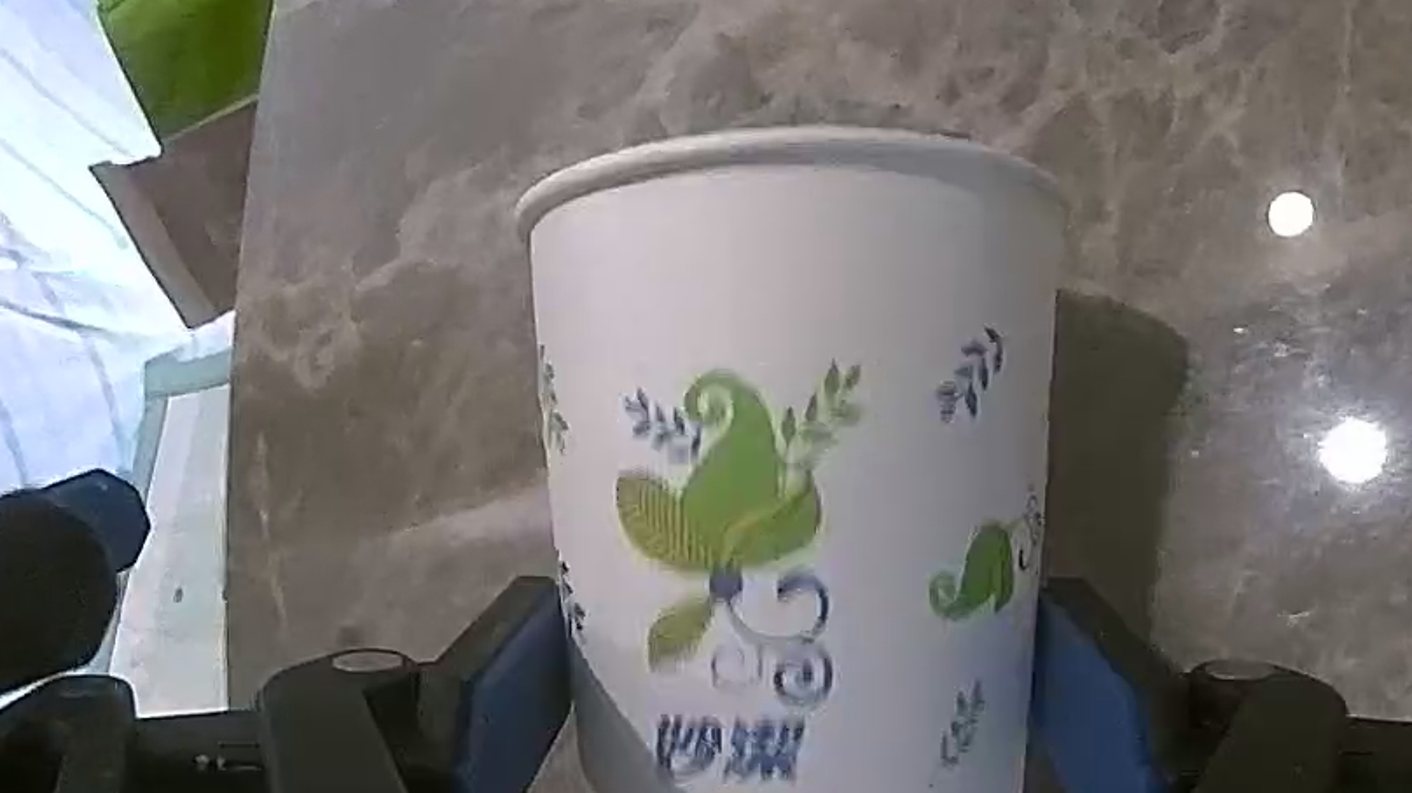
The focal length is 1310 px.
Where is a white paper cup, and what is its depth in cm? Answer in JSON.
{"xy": [790, 385], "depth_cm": 11.2}
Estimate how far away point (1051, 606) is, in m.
0.127
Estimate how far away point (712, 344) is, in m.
0.113
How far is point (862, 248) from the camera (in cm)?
11.3
